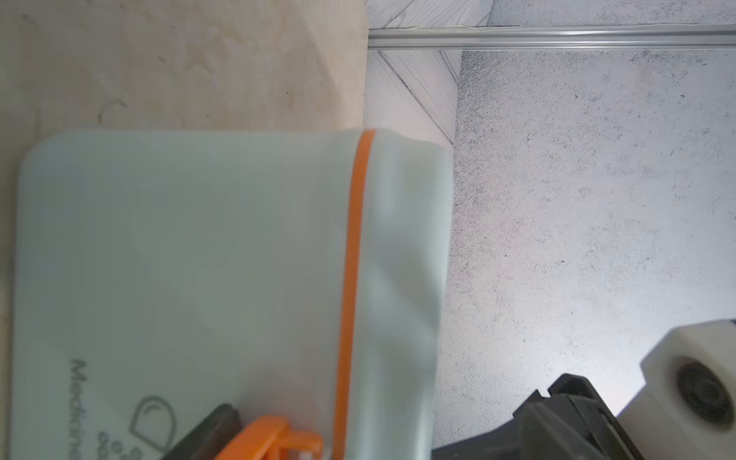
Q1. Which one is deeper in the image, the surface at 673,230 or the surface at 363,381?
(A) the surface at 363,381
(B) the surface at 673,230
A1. B

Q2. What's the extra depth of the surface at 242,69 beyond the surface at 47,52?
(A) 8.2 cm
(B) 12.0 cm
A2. B

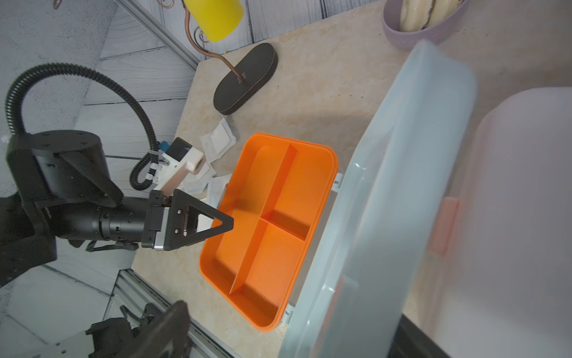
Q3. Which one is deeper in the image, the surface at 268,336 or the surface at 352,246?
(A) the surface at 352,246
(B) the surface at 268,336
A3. B

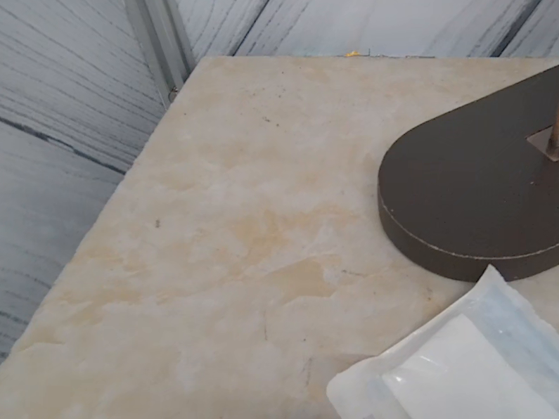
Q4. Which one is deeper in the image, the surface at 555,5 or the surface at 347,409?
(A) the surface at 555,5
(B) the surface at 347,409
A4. A

